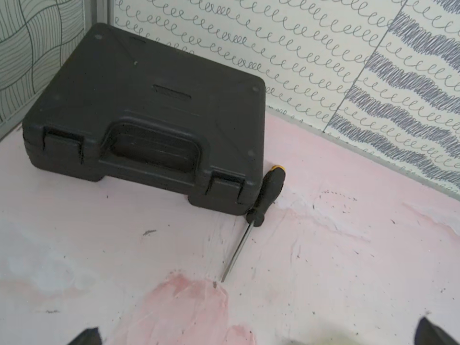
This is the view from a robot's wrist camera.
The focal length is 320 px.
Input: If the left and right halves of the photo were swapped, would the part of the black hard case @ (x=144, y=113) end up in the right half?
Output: Yes.
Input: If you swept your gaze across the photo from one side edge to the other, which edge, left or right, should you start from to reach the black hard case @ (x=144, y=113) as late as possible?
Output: Right.
